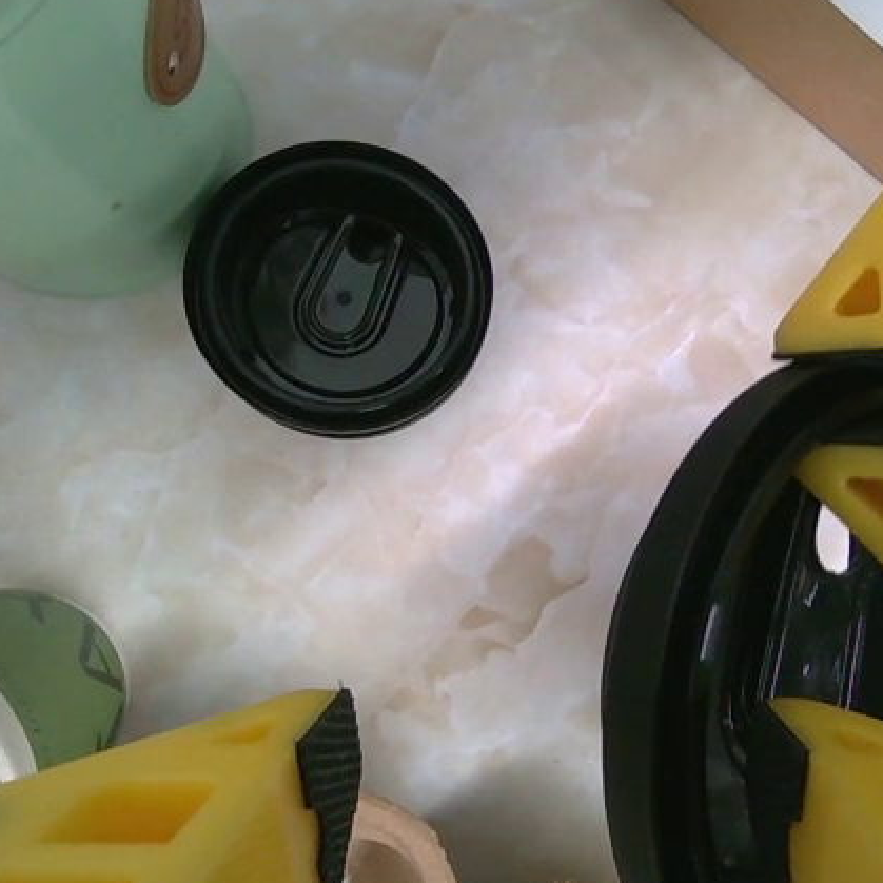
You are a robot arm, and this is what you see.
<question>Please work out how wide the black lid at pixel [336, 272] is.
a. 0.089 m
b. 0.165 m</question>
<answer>a</answer>
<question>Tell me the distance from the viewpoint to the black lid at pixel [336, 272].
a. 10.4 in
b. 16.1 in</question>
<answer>a</answer>
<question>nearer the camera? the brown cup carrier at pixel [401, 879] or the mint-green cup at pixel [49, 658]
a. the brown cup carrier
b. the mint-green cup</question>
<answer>b</answer>
